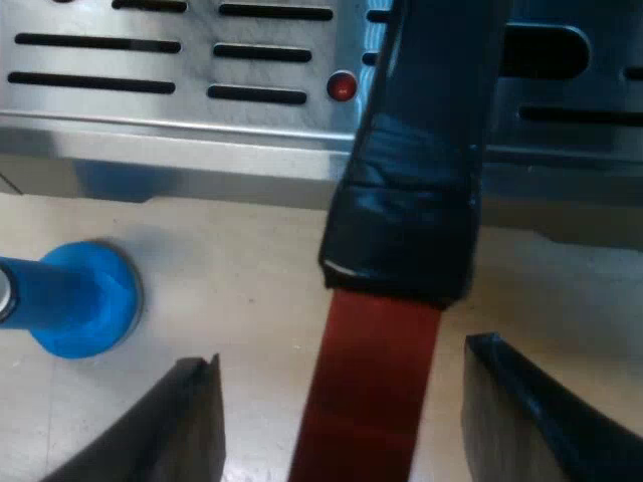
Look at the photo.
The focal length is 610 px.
- Please provide the camera-relative position of the small red float as an (x, y, z) triple in centimeters, using the convention x right, y down, z forward.
= (0.4, -5.9, 21.9)
- How is the blue tamper positioned relative to the camera? Give its x, y, z in centimeters, where the axes are x right, y down, z forward.
= (-10.0, 1.8, 24.3)
